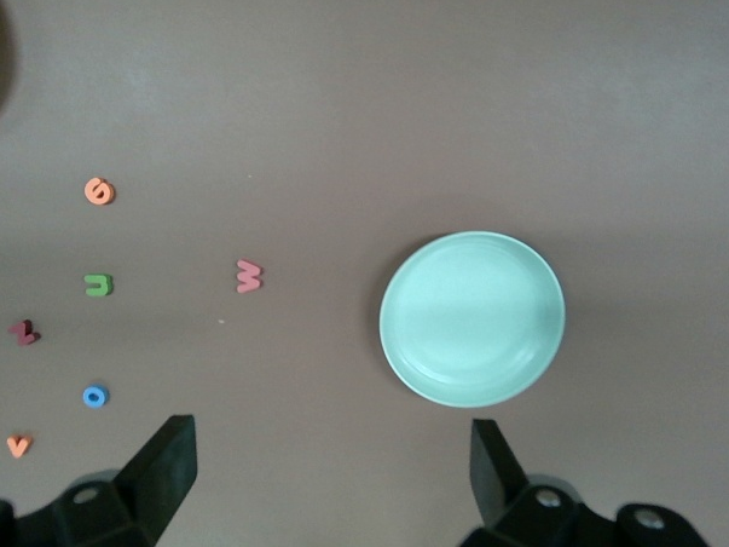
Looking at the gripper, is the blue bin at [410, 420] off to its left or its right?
can't see any blue bin

Sideways distance, fingertips to the green plate at [472, 318], in inches? Leave out the unit. Count right as positive.
+5.1

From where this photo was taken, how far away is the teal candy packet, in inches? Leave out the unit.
no teal candy packet in view

